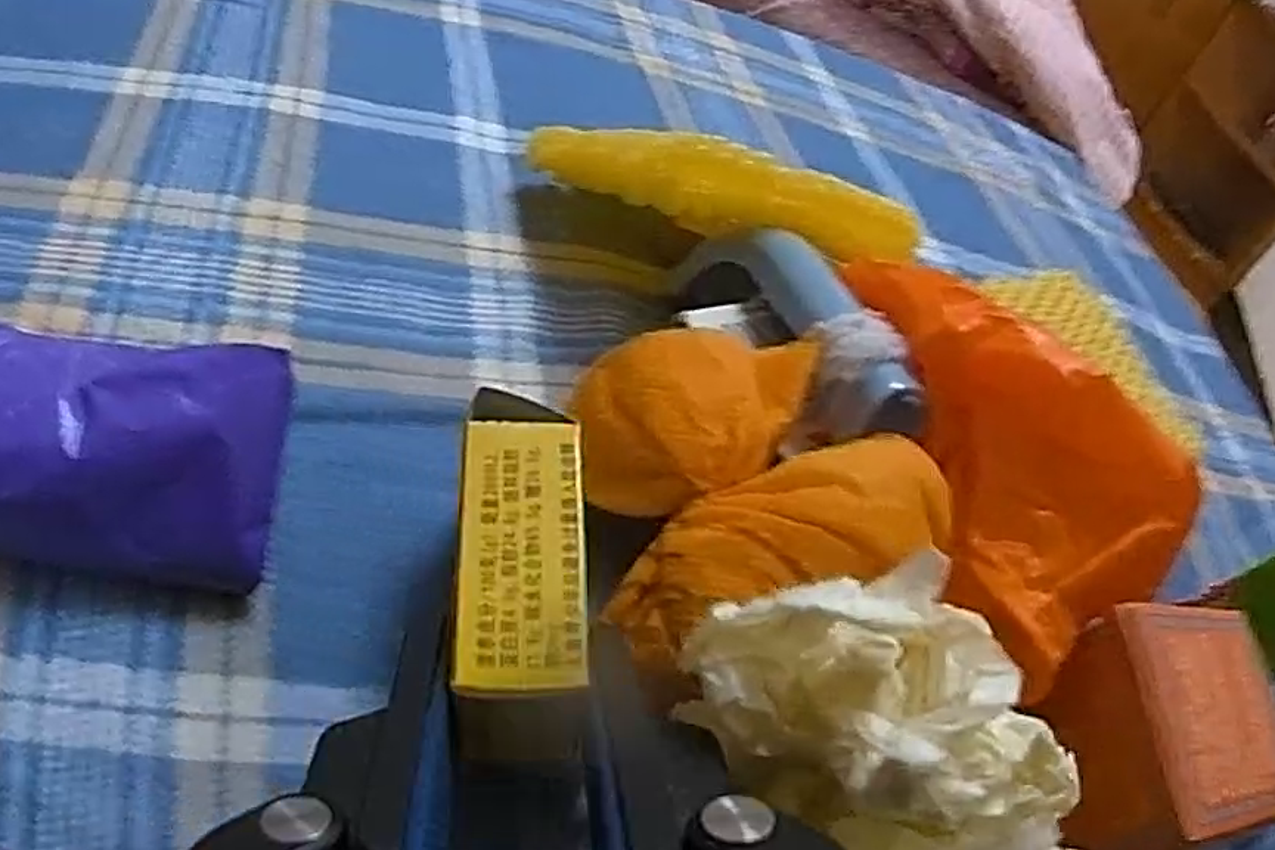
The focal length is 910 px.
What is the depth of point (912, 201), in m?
0.291
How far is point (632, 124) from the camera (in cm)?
25.3
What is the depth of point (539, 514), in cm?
11.5
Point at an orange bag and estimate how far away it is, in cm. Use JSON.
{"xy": [1069, 495], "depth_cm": 13.4}
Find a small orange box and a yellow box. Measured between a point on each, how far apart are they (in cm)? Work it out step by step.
Small orange box: at (1168, 714), depth ~ 11.2 cm
Yellow box: at (520, 641), depth ~ 10.2 cm
Gap in the image plane ~ 10.4 cm
Depth gap = 11.2 - 10.2 = 1.0 cm
Straight-line distance = sqrt(gap in the image plane**2 + depth gap**2) = sqrt(10.4**2 + 1.0**2) = 10.4 cm
